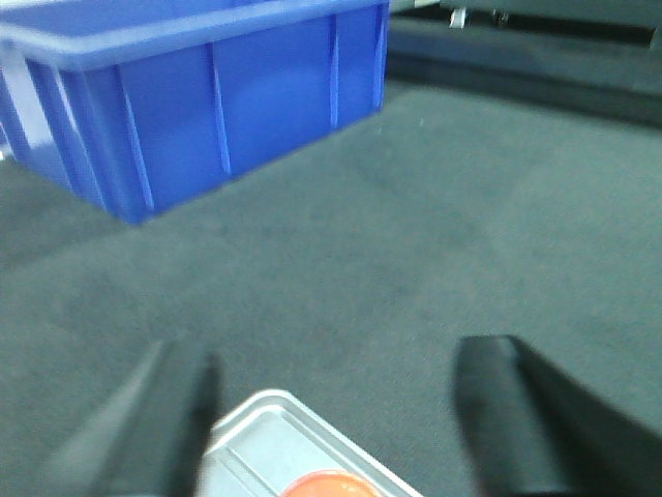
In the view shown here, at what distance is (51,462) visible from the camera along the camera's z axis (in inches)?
10.08

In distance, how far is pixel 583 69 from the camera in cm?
76.0

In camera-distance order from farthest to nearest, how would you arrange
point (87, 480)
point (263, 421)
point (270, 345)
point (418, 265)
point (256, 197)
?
point (256, 197) > point (418, 265) > point (270, 345) > point (263, 421) > point (87, 480)

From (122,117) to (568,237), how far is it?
420 millimetres

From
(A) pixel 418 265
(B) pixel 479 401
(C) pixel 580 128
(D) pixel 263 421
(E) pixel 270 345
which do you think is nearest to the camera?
(B) pixel 479 401

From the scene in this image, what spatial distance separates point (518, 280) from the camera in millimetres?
423

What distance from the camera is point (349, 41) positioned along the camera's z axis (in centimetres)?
68.7

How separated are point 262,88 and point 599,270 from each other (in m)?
0.394

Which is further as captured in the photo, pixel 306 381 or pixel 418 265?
pixel 418 265

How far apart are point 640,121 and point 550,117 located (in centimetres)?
11.9

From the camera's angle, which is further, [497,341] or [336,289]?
[336,289]

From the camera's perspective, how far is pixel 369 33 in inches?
28.14

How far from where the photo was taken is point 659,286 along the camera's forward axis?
41.6cm

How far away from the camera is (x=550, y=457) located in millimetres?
70

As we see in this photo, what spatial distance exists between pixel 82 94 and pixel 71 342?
0.680 feet

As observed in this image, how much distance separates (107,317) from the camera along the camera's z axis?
386 millimetres

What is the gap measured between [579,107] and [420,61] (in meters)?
0.277

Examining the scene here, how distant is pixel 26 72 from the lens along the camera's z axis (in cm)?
47.1

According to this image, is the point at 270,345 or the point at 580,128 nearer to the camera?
the point at 270,345

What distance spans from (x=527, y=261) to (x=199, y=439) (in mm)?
411

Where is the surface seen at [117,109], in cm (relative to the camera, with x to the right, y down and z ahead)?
(-18.4, -10.6, 44.4)

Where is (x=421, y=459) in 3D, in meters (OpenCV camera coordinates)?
(0.050, 0.126, 0.284)

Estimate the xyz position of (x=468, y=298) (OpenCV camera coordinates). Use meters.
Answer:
(0.108, 0.053, 0.402)
